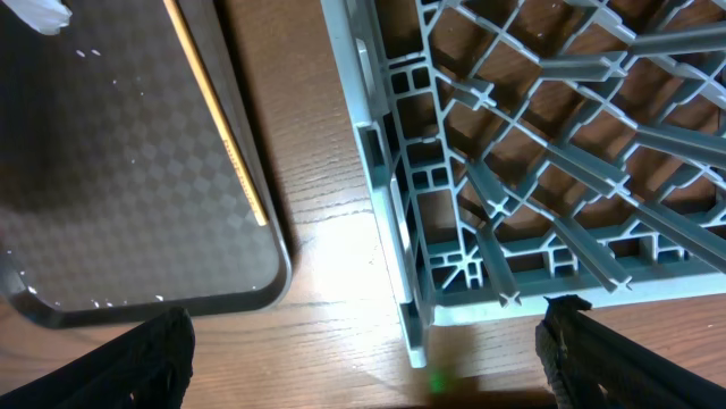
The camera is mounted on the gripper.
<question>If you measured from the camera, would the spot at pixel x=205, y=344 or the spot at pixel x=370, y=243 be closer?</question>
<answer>Closer: the spot at pixel x=370, y=243</answer>
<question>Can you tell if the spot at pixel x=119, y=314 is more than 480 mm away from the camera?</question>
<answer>nope</answer>
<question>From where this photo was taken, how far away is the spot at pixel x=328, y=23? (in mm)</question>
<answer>I'd estimate 153 mm.</answer>
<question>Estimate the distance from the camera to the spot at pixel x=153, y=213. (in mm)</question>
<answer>313 mm, roughly.</answer>
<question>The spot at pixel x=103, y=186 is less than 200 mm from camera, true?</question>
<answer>nope</answer>
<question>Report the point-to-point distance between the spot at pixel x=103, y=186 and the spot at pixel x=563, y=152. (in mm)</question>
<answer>About 352 mm, straight-line.</answer>
